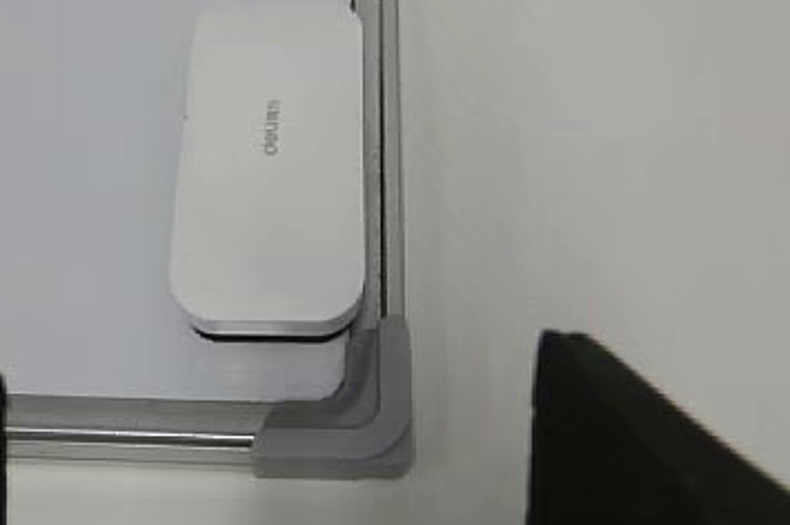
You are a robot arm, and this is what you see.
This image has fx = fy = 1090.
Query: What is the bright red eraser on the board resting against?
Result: The eraser is white, not red, and it's on the board's surface.
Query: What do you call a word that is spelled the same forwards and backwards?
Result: It is called a palindrome.
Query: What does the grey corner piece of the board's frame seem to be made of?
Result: It seems to be made of plastic.
Query: What side-to-side motion aligns the claw with the glossy white rounded-rectangular eraser at (x=268, y=174)? Tell me briefly.
Result: Should be 0.3 inches to the right.
Query: What's the z-distance of the glossy white rounded-rectangular eraser at (x=268, y=174) from the camera? Answer in a sentence.
Result: The glossy white rounded-rectangular eraser at (x=268, y=174) sits about 15.6 inches away.
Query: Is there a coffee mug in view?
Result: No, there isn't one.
